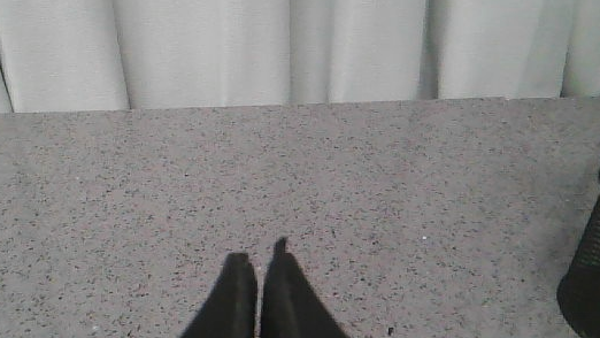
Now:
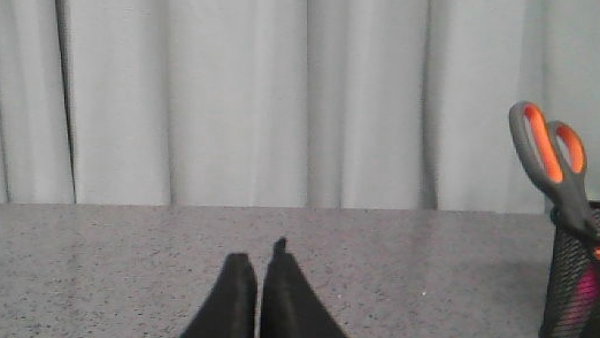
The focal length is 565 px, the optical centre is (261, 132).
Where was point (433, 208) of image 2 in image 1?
[434, 97]
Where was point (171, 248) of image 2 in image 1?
[129, 182]
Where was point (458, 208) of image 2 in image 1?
[462, 95]
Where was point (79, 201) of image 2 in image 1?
[17, 109]
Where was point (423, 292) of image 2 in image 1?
[424, 236]
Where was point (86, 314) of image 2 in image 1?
[25, 300]
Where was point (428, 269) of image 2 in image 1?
[429, 197]
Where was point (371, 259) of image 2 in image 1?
[364, 185]
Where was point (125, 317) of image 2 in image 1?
[73, 302]
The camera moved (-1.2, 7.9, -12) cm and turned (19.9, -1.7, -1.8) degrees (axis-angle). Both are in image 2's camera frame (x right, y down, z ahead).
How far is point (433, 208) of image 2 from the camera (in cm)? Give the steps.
In image 1: (434, 97)
Lens distortion: small
Corrected for the turn = (434, 97) rotated by (-19.9, 1.7, 1.8) degrees = (458, 305)
Disparity in y = 305 - 208 = 97 px
Pixels from centre = 305 - 132 = 173 px
Depth = (focal length * move down - pixels from centre * move ahead) / disparity = (565 * 7.9 - 173 * (-12)) / 97 = (4463.5 - (-2076)) / 97 = 6539.5 / 97 = 67.4 cm
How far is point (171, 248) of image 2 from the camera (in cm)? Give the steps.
In image 1: (129, 182)
Lens distortion: small
Corrected for the turn = (129, 182) rotated by (-19.9, 1.7, 1.8) degrees = (130, 389)
Disparity in y = 389 - 248 = 141 px
Pixels from centre = 389 - 132 = 257 px
Depth = (focal length * move down - pixels from centre * move ahead) / disparity = (565 * 7.9 - 257 * (-12)) / 141 = (4463.5 - (-3084)) / 141 = 7547.5 / 141 = 53.5 cm
